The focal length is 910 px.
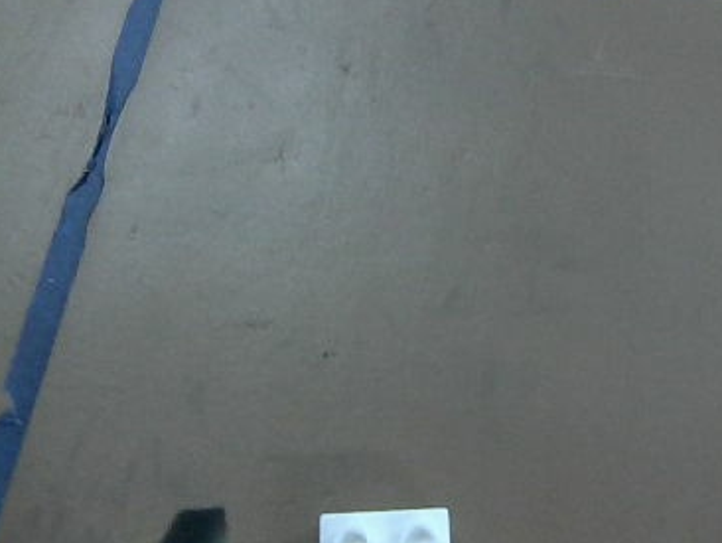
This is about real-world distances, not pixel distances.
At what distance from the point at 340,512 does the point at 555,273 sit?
0.091 meters

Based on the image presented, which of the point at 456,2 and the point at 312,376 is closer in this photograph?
the point at 312,376

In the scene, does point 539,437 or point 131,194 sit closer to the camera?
point 539,437

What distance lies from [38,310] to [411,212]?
11.0 cm

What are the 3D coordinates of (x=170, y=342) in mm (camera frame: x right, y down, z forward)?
(-53, 20, 264)

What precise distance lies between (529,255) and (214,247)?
0.306 ft

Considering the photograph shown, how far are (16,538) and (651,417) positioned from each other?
170 millimetres

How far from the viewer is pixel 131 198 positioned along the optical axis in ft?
0.919

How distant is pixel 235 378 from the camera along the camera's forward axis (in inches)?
10.23

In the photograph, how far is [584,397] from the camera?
0.254 m

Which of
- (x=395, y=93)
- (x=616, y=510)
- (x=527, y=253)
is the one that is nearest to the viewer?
(x=616, y=510)

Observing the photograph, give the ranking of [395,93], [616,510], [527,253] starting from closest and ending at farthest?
[616,510], [527,253], [395,93]

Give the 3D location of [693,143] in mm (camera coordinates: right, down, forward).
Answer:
(106, -41, 281)

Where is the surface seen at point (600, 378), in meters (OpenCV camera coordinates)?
(0.068, 0.030, 0.256)

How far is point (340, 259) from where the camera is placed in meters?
0.271

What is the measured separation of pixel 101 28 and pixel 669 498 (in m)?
0.226

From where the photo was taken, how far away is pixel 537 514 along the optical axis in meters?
0.244

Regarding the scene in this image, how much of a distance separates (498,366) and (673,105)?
0.105 m

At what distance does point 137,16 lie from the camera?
303 millimetres

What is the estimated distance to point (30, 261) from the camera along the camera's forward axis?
0.900 ft

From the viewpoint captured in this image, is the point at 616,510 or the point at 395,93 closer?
the point at 616,510

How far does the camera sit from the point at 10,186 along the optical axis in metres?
0.283

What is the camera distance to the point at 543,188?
277 mm
